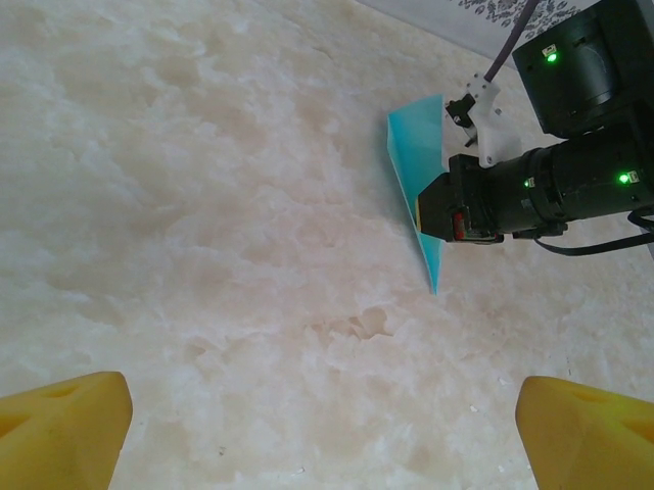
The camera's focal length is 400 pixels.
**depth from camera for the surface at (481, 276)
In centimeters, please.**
The surface at (481, 276) sits 44.0 cm from the camera.

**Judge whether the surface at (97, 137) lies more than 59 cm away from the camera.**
Nope.

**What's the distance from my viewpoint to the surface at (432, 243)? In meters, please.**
The distance between the lens and the surface at (432, 243) is 0.391 m.

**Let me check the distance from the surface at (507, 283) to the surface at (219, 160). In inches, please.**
Measured point to point, the surface at (507, 283) and the surface at (219, 160) are 13.4 in apart.

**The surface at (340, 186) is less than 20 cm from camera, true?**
Nope.

